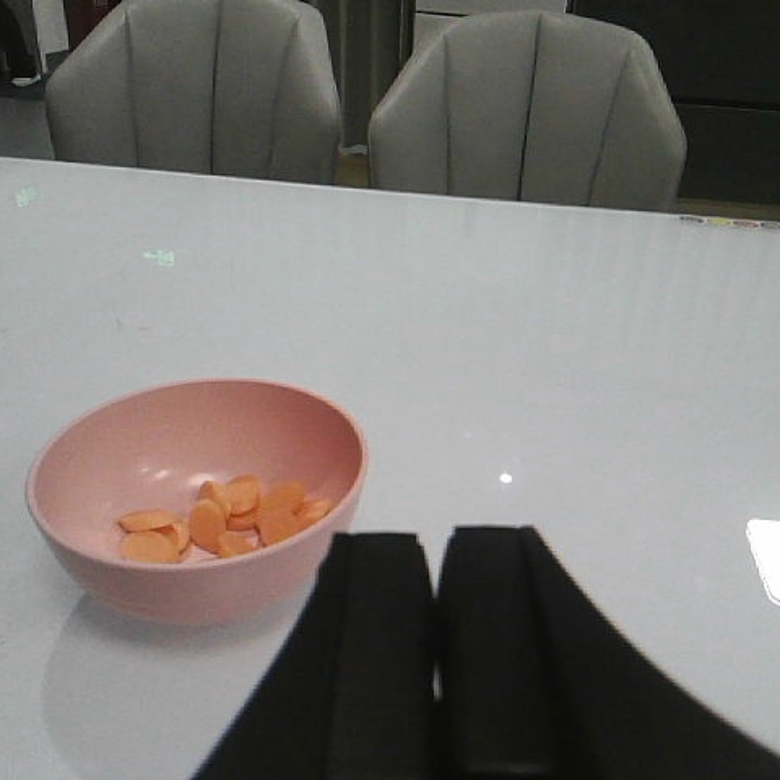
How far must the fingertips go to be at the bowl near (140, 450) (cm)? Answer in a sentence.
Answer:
The Euclidean distance from the gripper fingertips to the bowl near (140, 450) is 29 cm.
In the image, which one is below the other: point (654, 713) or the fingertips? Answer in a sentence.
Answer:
Point (654, 713) appears below the fingertips in the image.
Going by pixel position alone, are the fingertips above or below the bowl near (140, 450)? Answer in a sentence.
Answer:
The fingertips appear below the bowl near (140, 450) in the picture.
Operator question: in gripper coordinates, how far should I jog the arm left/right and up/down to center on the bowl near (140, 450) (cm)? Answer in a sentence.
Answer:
Aligning the claw with the bowl near (140, 450) in the tool frame takes 13 cm left and 10 cm down.
